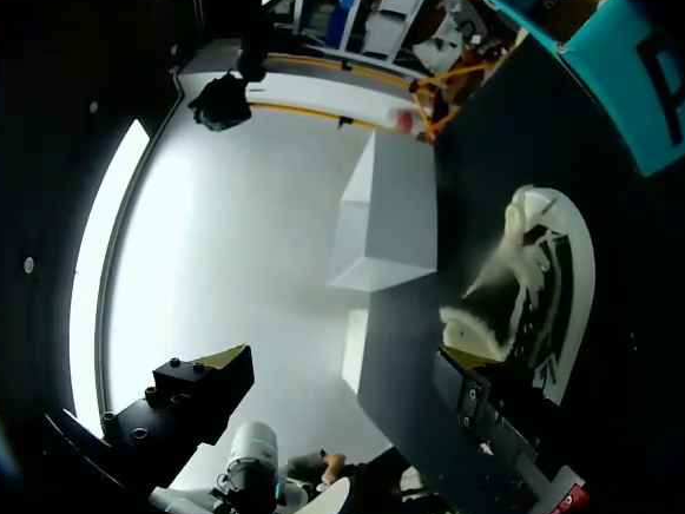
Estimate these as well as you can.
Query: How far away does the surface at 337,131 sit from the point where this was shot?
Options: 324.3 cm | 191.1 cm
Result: 191.1 cm
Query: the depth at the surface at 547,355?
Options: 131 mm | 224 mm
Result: 131 mm
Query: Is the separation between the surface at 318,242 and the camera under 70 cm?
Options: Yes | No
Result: No
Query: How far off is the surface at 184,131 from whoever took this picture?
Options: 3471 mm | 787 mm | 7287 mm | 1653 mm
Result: 1653 mm
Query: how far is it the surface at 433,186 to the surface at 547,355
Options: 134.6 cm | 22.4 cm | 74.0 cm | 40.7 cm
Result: 40.7 cm
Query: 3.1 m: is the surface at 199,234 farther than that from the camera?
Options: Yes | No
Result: No
